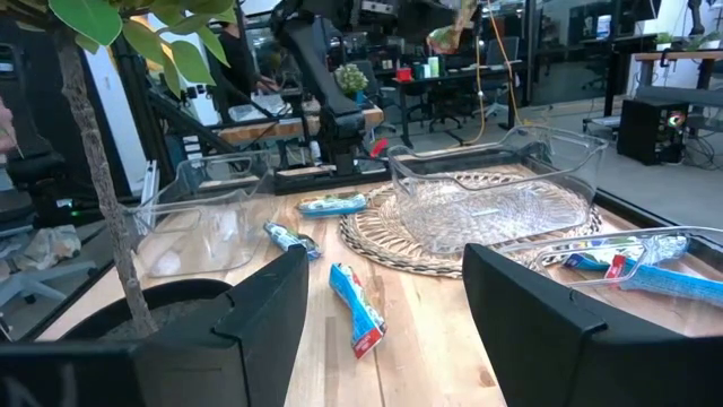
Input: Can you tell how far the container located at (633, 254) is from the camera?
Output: around 38.4 centimetres
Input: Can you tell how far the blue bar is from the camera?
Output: around 34.4 centimetres
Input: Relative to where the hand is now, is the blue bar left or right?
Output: left
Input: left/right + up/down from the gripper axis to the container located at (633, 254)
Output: right: 27.7 centimetres, then down: 13.3 centimetres
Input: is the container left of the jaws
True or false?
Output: false
